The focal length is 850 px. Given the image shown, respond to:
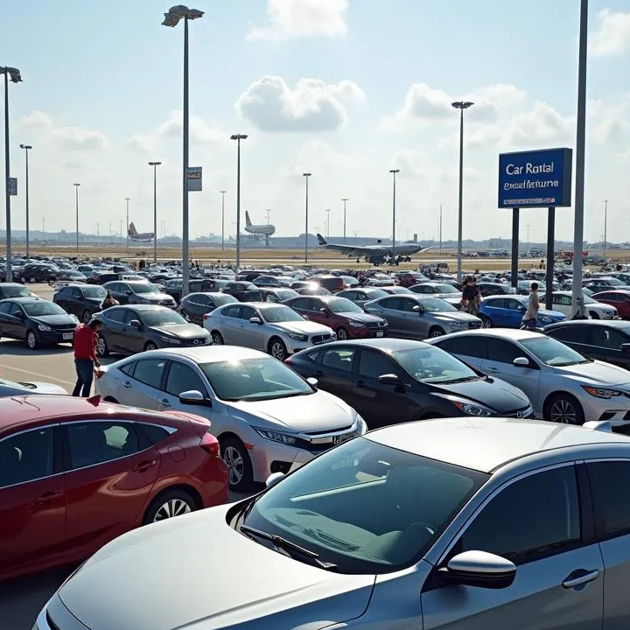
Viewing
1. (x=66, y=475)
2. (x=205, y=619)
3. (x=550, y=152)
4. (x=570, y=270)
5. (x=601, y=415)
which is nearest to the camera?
(x=205, y=619)

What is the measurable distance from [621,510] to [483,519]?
3.18ft

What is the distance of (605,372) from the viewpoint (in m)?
13.5

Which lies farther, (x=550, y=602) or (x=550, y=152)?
(x=550, y=152)

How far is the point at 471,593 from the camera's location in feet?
13.2

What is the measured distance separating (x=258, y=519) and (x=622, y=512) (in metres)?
2.00

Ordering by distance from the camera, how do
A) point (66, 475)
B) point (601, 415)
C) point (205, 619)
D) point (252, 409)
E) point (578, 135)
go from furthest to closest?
point (578, 135)
point (601, 415)
point (252, 409)
point (66, 475)
point (205, 619)

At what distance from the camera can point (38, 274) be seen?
59538mm

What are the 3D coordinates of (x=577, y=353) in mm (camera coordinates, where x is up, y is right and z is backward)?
(-631, 4338, -14181)

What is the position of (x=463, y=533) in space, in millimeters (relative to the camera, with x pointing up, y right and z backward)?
(-1062, 720, -4157)

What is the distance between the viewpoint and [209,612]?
12.2 feet

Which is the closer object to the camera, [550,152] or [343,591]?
[343,591]

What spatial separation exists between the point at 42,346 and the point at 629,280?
116 ft

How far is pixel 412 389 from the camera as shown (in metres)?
11.3

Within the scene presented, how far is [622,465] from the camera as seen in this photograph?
483cm

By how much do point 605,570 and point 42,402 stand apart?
4690 mm

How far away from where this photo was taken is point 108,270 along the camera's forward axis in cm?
5854

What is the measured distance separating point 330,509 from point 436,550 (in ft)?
2.53

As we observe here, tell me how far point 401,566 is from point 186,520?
1.52m

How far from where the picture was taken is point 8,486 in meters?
6.26

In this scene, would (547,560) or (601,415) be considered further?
(601,415)

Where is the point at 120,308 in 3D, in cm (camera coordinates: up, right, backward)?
(16, -477, -2077)

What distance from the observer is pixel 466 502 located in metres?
4.27
